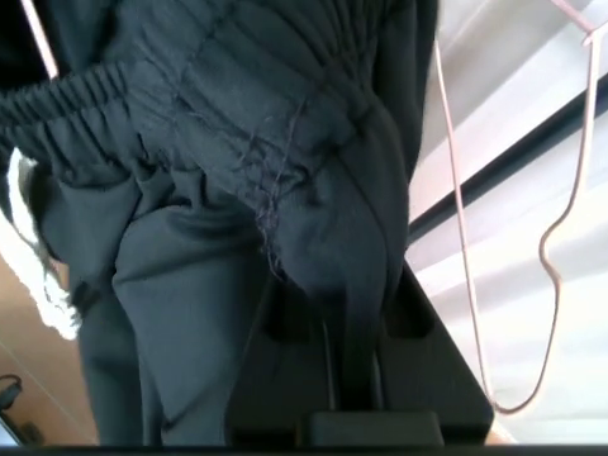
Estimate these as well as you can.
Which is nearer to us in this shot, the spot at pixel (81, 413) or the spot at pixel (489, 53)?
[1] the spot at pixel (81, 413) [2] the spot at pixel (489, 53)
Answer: 2
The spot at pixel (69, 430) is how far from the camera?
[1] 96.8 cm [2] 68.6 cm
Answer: 1
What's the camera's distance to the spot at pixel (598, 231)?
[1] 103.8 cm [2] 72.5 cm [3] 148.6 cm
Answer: 2
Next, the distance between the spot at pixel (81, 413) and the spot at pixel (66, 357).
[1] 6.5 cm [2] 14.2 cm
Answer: 2
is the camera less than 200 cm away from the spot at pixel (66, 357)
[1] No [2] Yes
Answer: 2
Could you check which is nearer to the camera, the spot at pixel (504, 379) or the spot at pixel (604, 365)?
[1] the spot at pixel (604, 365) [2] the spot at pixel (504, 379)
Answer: 1
